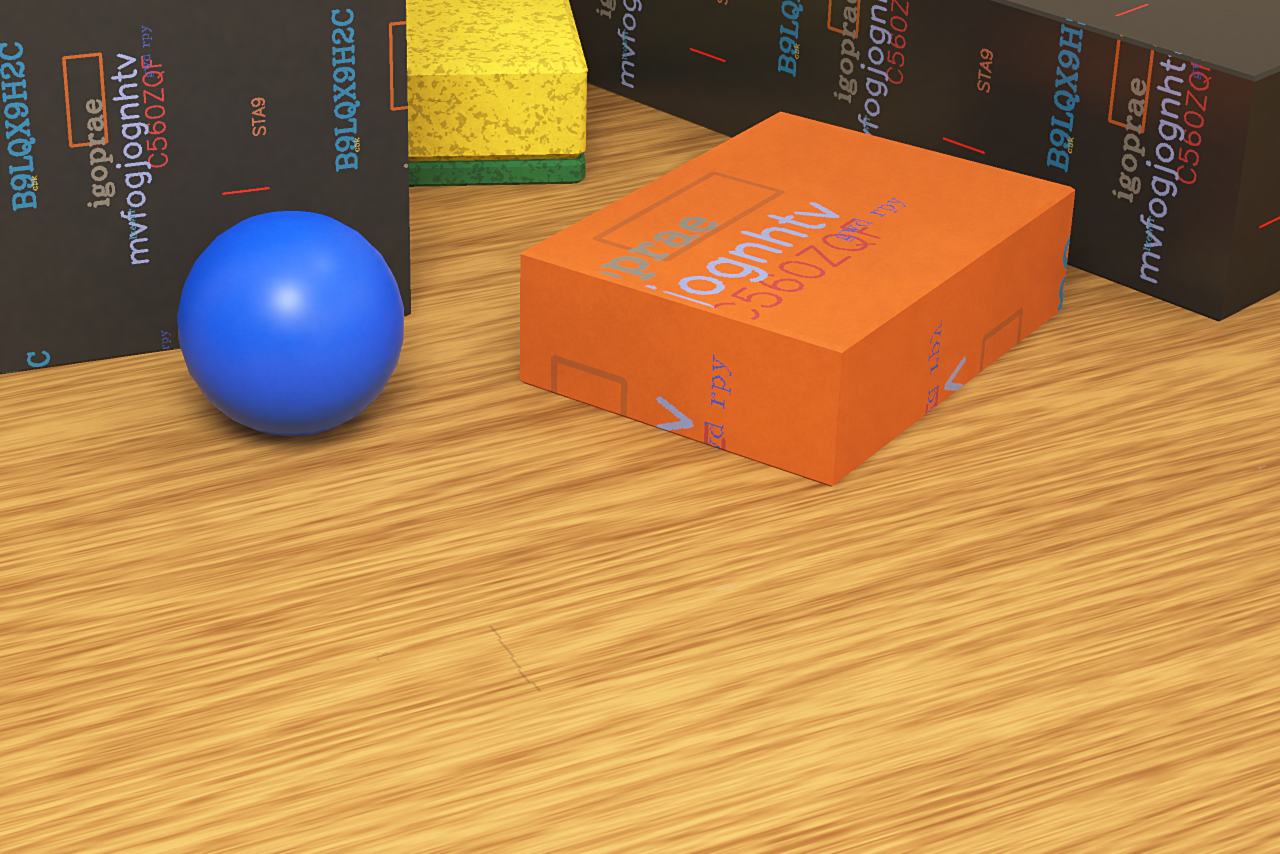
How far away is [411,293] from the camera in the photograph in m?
0.562

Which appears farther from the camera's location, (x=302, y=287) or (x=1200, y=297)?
(x=1200, y=297)

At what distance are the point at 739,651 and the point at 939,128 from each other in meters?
0.197

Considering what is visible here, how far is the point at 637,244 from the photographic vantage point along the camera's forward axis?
1.692ft

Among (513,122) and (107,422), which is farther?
(513,122)

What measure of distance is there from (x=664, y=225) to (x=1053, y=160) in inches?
4.05

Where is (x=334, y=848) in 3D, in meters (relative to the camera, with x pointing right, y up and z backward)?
(-0.045, -0.063, -0.389)

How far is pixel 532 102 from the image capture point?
607mm

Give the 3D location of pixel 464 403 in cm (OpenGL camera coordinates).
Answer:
(-3.5, 0.5, -51.7)

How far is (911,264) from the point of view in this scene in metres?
0.510

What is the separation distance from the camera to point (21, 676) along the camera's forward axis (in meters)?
0.427

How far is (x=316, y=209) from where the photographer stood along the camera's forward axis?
0.532 metres

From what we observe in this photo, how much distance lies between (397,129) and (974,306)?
12.2 centimetres

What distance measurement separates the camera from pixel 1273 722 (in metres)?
0.425

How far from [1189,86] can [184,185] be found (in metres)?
0.208

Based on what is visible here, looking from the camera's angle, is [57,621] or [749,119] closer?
[57,621]

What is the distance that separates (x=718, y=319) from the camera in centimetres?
49.0

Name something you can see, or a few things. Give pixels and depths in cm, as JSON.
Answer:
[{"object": "ball", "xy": [291, 323], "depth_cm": 47.7}]
